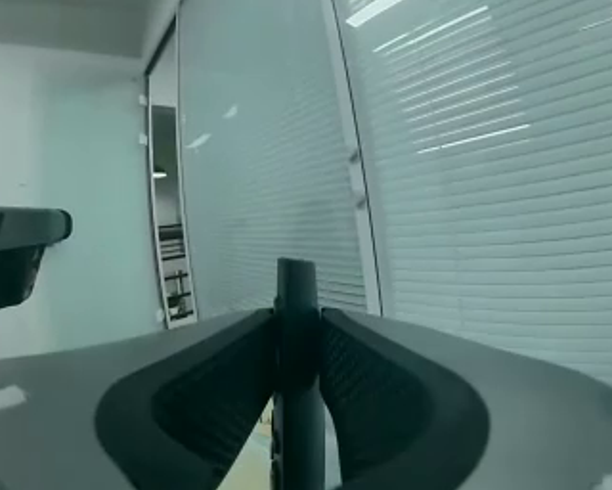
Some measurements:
> Quick one: depth of the spot at pixel (310, 60)?
About 0.62 meters
> Estimate the distance between the camera and the spot at pixel (58, 320).
About 1.70 meters
> Checking: how far is the spot at pixel (56, 146) from my camera right now?
About 1.59 meters
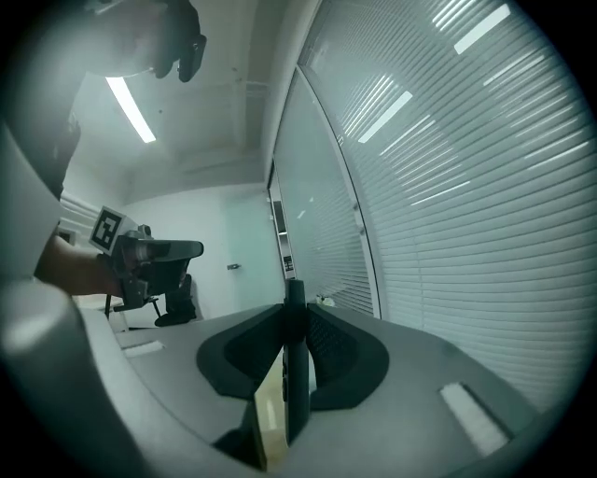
> Quick one: depth of the spot at pixel (194, 156)?
About 2.27 meters
> Estimate the distance between the camera and the spot at pixel (366, 298).
About 0.55 meters
> Checking: how far is the spot at pixel (409, 143) from my camera right now?
About 0.28 meters
